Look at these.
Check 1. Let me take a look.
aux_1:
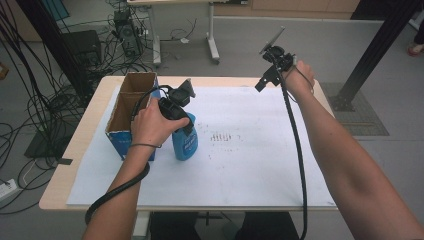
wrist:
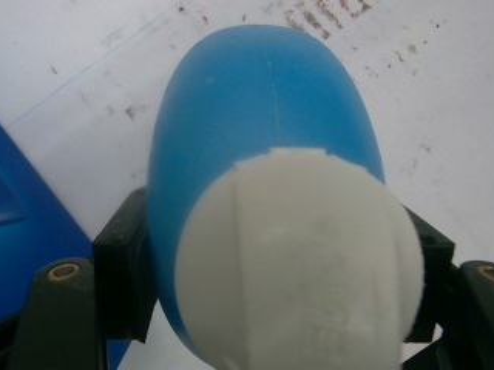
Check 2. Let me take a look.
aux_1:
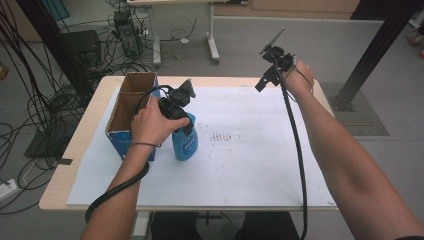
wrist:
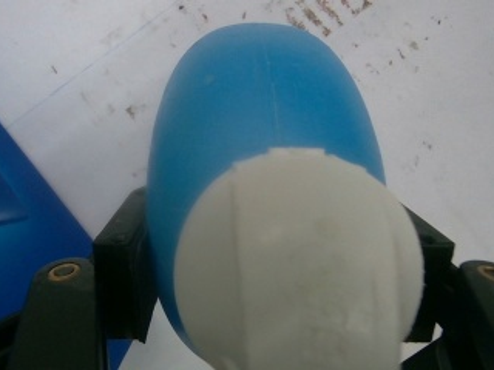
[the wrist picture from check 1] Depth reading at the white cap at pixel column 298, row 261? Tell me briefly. 2.1 inches from the camera.
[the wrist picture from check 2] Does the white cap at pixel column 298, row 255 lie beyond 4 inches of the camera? no
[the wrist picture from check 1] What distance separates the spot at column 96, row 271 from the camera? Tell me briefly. 2.7 inches, roughly.
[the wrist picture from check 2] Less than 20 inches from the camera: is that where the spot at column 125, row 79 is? yes
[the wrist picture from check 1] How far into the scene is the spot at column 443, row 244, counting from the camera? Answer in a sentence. It's about 3.1 inches away.
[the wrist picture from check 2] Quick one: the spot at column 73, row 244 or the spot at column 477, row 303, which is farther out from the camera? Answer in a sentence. The spot at column 73, row 244 is deeper.
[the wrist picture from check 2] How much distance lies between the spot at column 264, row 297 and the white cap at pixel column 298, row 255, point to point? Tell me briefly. 0.3 inches or so.
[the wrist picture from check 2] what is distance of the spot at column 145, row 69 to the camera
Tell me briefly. About 8.7 inches from the camera.
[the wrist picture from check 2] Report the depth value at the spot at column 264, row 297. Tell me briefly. Close to 2.1 inches.
